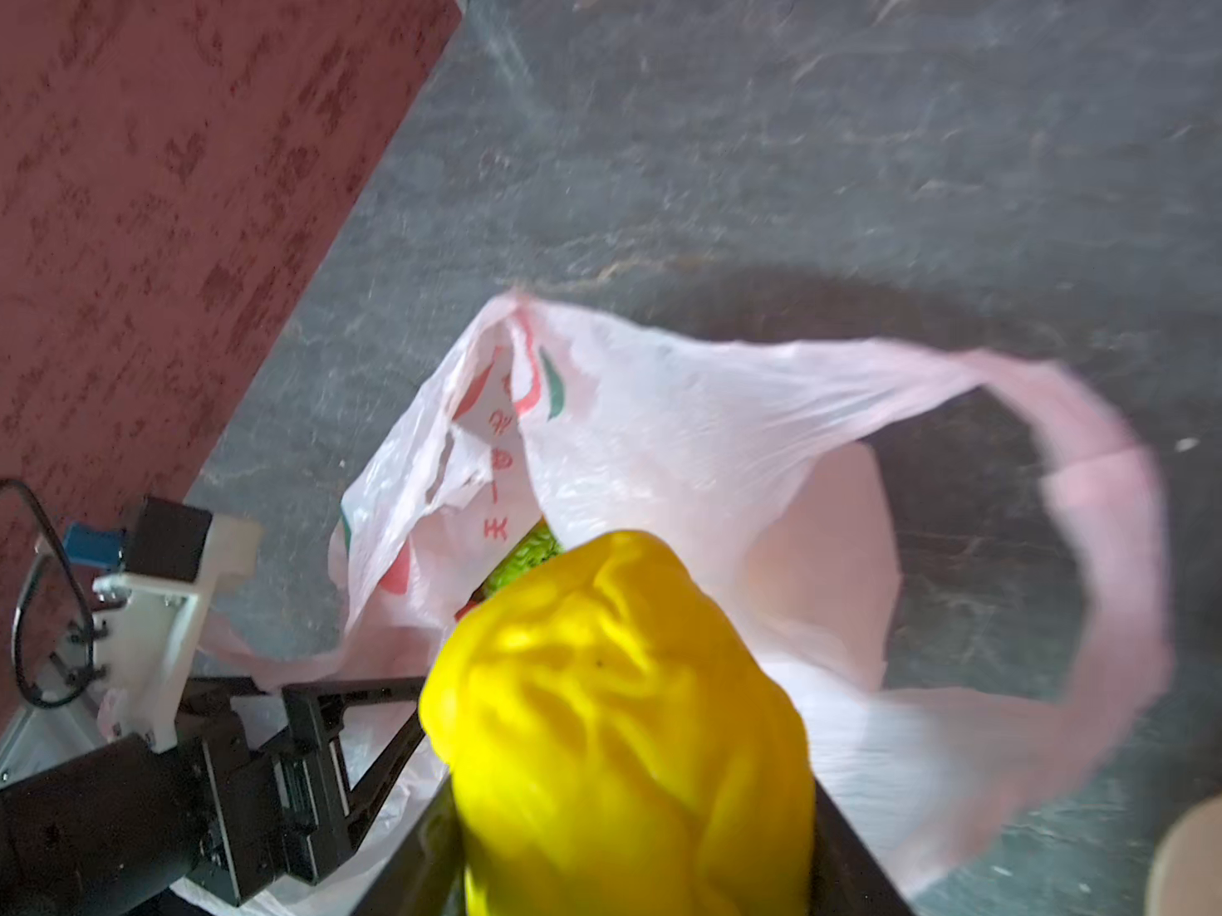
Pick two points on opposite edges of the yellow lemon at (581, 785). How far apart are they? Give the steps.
True span ~ 5.3 cm
Endpoints: (459, 814), (806, 733)
Span in pixels = sqrt((806 - 459)**2 + (814 - 733)**2) = 356 px
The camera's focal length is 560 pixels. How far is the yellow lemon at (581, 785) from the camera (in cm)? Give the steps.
Distance from the camera = focal length * true span / span in pixels = 560 * 5.3 / 356 = 8.3 cm
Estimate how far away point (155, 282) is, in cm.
48.9
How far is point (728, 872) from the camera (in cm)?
7.5
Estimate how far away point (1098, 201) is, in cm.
32.0
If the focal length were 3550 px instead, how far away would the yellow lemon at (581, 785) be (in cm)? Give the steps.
Distance from the camera = focal length * true span / span in pixels = 3550 * 5.3 / 356 = 52.9 cm
